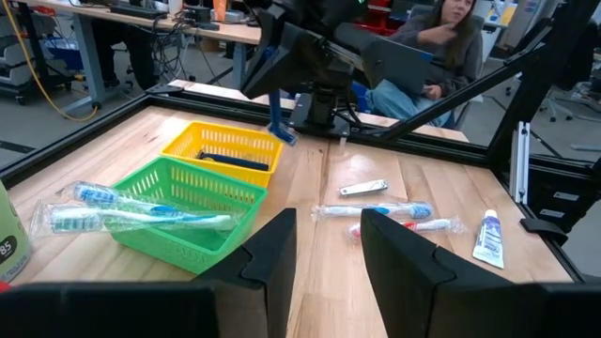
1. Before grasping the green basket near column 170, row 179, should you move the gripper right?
No
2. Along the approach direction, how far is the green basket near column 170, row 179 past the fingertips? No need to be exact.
27 cm
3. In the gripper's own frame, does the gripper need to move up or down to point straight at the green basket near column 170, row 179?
Down
